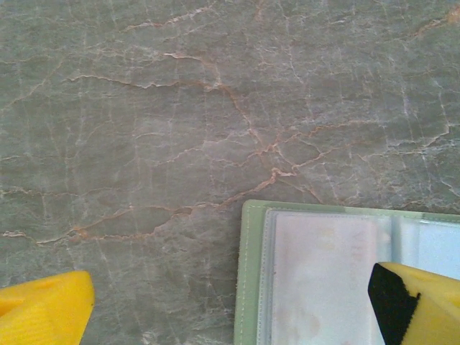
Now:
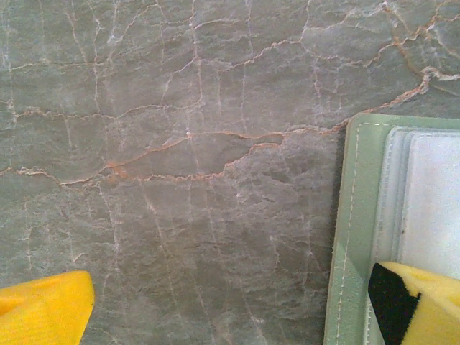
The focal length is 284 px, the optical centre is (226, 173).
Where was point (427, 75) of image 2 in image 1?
[274, 172]
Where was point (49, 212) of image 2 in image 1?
[26, 264]
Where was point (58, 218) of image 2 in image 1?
[33, 268]
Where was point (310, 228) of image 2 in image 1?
[209, 267]
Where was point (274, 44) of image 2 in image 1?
[186, 150]
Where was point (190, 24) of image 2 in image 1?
[133, 135]
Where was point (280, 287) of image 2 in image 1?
[191, 308]
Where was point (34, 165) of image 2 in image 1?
[16, 229]
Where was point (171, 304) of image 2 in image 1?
[117, 326]
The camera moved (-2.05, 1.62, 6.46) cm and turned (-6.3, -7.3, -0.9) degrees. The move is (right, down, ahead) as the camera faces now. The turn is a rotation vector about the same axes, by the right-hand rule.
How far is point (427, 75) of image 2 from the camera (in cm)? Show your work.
Match in image 1: (274, 172)
Lens distortion: small
Without the rotation = (274, 172) rotated by (6.3, 7.3, 0.9) degrees = (313, 141)
Parallax in x = 313 - 427 = -114 px
Pixels from centre = 313 - 226 = 87 px
Depth = (focal length * move right - pixels from centre * move ahead) / parallax = (284 * (-2.05) - 87 * 6.46) / (-114) = (-582.2 - 562.02) / (-114) = -1144.22 / (-114) = 10.0 cm
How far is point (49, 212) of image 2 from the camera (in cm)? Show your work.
Match in image 1: (26, 264)
Lens distortion: small
Without the rotation = (26, 264) rotated by (6.3, 7.3, 0.9) degrees = (79, 223)
Parallax in x = 79 - 49 = 30 px
Pixels from centre = 79 - 226 = -147 px
Depth = (focal length * move right - pixels from centre * move ahead) / parallax = (284 * (-2.05) - (-147) * 6.46) / 30 = (-582.2 - (-949.62)) / 30 = 367.42 / 30 = 12.2 cm
